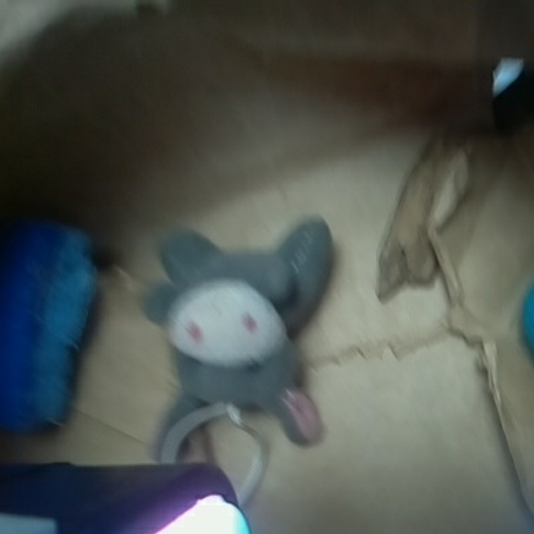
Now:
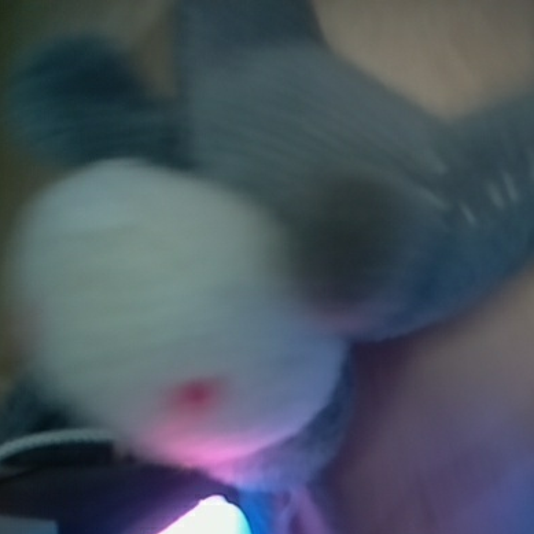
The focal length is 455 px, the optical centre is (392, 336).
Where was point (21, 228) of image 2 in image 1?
[176, 223]
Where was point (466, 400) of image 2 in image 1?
[332, 334]
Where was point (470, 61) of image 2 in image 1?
[369, 204]
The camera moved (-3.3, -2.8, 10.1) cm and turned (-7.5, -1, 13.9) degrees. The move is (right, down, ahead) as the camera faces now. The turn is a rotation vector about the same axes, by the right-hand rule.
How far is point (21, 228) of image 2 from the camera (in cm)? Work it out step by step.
Same point in image 1: (176, 223)
Lens distortion: too large to triangulate
Depth: about 6.6 cm
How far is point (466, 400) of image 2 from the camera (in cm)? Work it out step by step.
Same point in image 1: (332, 334)
Lens distortion: small
Without the rotation = (332, 334) rotated by (7.5, 1, -13.9) degrees = (334, 288)
Parallax in x = 334 - 466 = -132 px
Pixels from centre = 334 - 392 = -58 px
Depth = (focal length * move right - pixels from centre * move ahead) / parallax = (455 * (-3.3) - (-58) * 10.1) / (-132) = (-1501.5 - (-585.8)) / (-132) = -915.7 / (-132) = 6.9 cm
